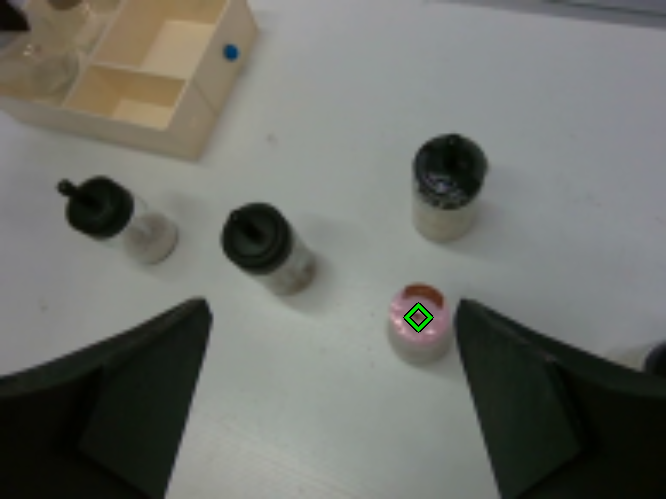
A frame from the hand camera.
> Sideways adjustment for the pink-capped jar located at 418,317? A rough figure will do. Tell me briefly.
Around 7 centimeters right.
